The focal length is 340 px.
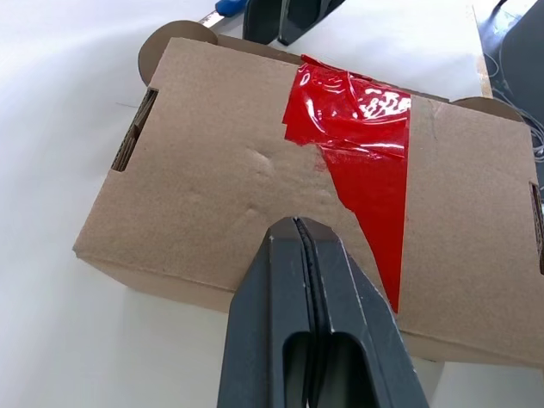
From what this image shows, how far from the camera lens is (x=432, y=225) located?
0.10 meters

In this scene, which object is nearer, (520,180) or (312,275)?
(312,275)

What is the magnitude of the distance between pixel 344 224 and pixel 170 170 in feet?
0.18

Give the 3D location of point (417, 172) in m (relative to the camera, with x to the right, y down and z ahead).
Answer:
(0.049, -0.011, 0.114)

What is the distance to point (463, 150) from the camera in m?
0.12

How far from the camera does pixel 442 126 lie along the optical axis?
0.12 m

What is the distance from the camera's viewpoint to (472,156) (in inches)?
4.70

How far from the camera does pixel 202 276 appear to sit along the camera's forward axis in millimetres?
89

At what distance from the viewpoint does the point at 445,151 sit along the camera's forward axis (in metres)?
0.12

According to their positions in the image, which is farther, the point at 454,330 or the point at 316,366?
the point at 454,330

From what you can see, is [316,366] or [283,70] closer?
[316,366]

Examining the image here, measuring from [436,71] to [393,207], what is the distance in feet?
0.52

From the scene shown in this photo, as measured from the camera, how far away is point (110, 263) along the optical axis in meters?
0.09

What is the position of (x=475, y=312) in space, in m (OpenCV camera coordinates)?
(0.057, 0.030, 0.094)

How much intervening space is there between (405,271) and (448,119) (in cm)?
6.6

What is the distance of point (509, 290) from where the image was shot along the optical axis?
9.8 centimetres

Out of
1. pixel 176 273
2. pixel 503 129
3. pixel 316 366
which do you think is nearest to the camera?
pixel 316 366

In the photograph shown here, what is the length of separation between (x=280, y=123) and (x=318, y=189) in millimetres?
28

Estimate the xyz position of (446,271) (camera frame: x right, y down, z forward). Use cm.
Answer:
(5.1, 2.0, 9.8)

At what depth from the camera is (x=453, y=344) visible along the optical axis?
9.0 cm

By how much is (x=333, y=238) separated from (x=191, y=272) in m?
0.04

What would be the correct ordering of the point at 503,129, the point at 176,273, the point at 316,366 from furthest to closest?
the point at 503,129, the point at 176,273, the point at 316,366
